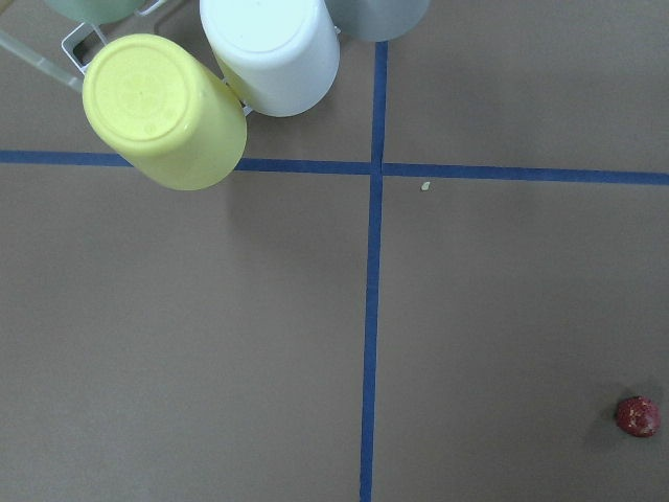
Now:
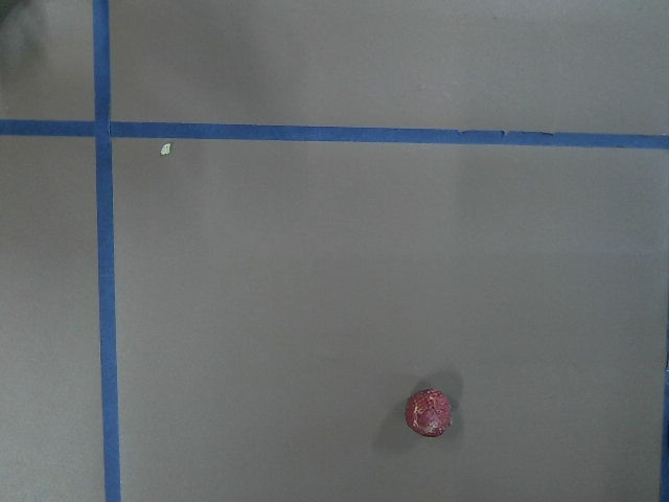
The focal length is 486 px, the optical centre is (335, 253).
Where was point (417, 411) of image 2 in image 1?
[634, 414]
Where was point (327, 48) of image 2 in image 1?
[559, 104]
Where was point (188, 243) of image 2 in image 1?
[438, 262]
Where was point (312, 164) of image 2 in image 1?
[542, 200]
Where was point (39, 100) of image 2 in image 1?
[329, 146]
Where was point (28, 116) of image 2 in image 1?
[321, 158]
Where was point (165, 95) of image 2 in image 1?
[426, 142]
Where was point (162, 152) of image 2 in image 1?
[422, 188]
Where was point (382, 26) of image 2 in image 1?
[605, 86]
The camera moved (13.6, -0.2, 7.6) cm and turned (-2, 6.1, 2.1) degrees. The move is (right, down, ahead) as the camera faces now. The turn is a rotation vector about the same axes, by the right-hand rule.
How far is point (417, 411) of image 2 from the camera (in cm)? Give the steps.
Match in image 1: (634, 414)
Lens distortion: small
With the camera's turn undone = (634, 414) rotated by (2, -6.1, -2.1) degrees = (569, 378)
Parallax in x = 569 - 417 = 152 px
Pixels from centre = 569 - 335 = 234 px
Depth = (focal length · move right - pixels from centre · move ahead) / parallax = (486 · 13.6 - 234 · 7.6) / 152 = (6609.6 - 1778.4) / 152 = 4831.2 / 152 = 31.8 cm
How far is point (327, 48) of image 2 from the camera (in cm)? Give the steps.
Match in image 1: (559, 104)
Lens distortion: small
With the camera's turn undone = (559, 104) rotated by (2, -6.1, -2.1) degrees = (495, 85)
Parallax in x = 495 - 327 = 168 px
Pixels from centre = 495 - 335 = 160 px
Depth = (focal length · move right - pixels from centre · move ahead) / parallax = (486 · 13.6 - 160 · 7.6) / 168 = (6609.6 - 1216) / 168 = 5393.6 / 168 = 32.1 cm
